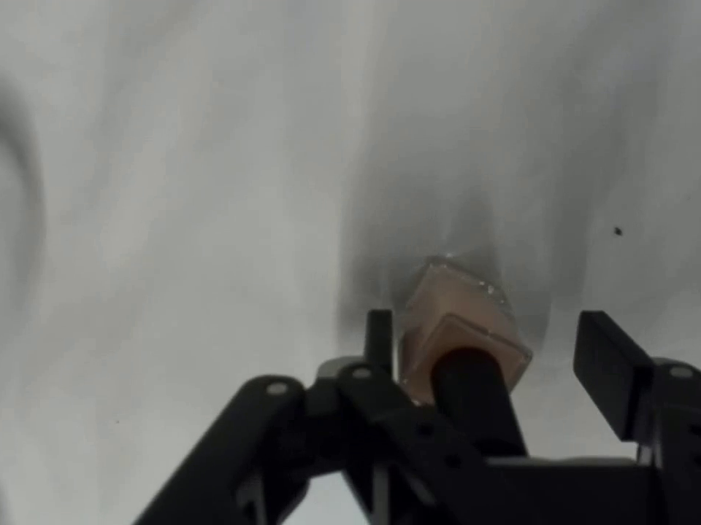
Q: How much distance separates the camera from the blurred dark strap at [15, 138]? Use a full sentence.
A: The distance between the lens and the blurred dark strap at [15, 138] is 6.7 inches.
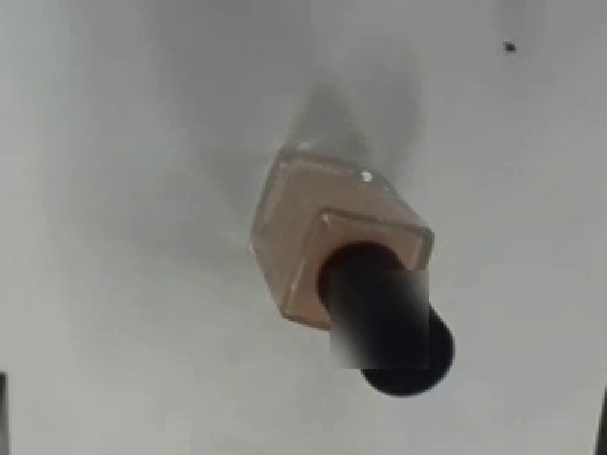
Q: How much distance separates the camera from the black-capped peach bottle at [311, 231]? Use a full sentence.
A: The distance between the lens and the black-capped peach bottle at [311, 231] is 9.1 inches.
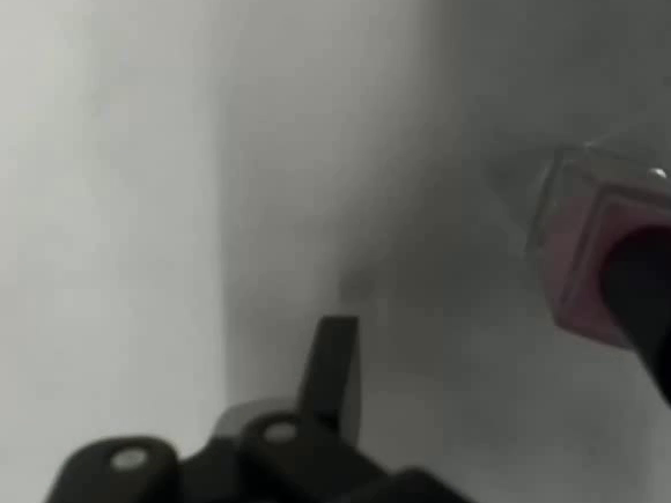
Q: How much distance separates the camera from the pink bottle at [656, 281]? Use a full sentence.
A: The distance between the lens and the pink bottle at [656, 281] is 4.5 inches.
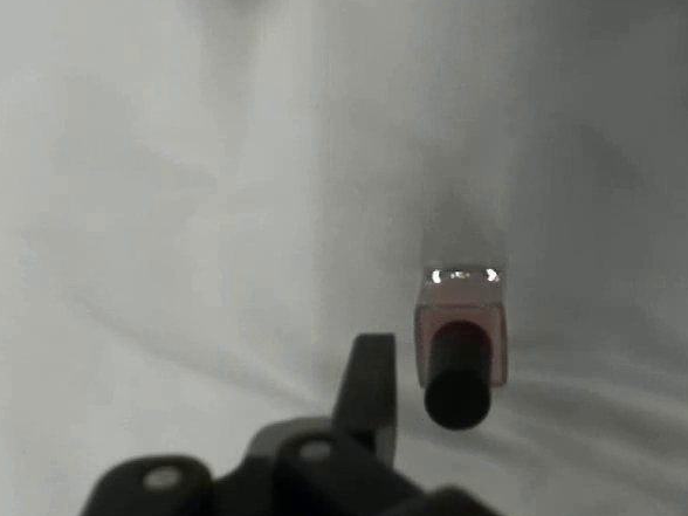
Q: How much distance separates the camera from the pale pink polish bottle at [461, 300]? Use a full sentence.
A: The distance between the lens and the pale pink polish bottle at [461, 300] is 9.7 inches.
